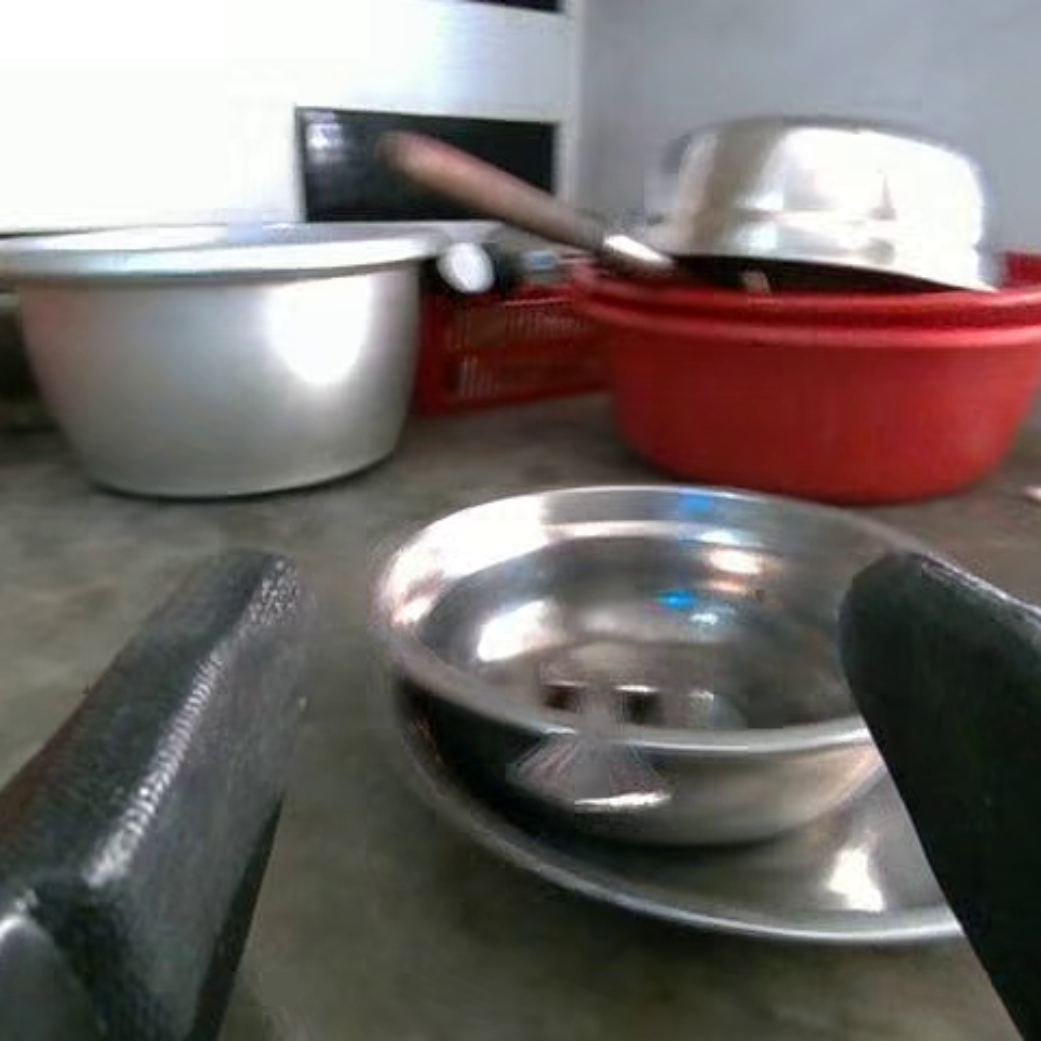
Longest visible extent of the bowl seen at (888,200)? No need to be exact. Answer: I'd put the bowl seen at (888,200) at 171 millimetres.
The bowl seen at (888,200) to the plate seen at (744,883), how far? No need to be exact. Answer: ~355 millimetres
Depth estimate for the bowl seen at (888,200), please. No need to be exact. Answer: The camera is 425 millimetres from the bowl seen at (888,200).
